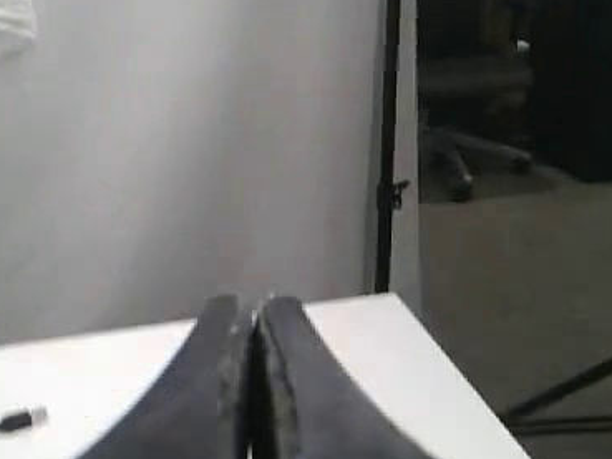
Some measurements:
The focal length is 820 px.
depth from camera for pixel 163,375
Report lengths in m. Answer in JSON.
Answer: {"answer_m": 0.092}
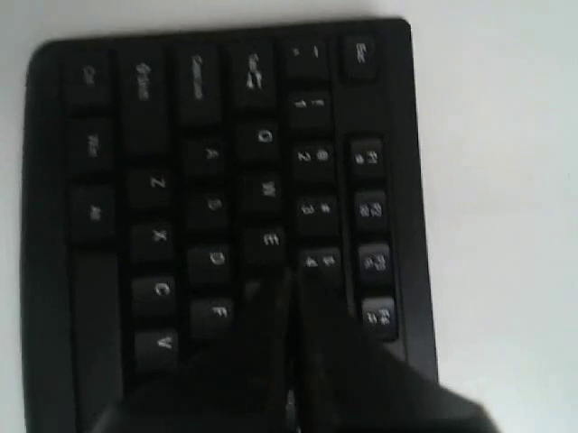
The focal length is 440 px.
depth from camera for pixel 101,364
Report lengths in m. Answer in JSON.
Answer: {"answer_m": 0.151}
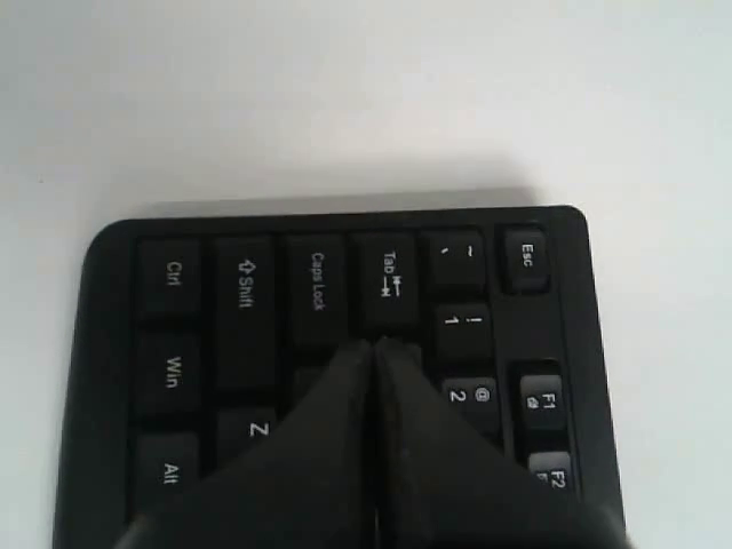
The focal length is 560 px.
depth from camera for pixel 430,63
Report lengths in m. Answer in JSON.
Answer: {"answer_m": 0.181}
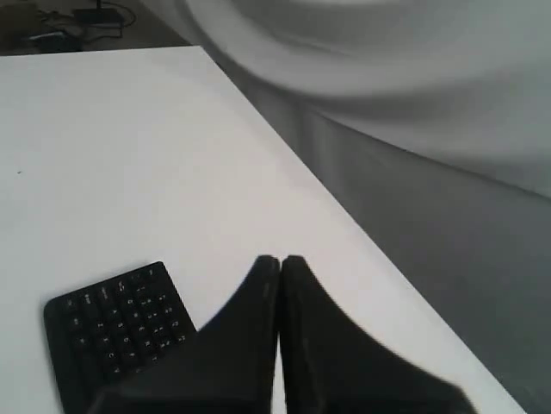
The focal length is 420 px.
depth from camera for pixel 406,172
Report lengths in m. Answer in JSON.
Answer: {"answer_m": 0.667}
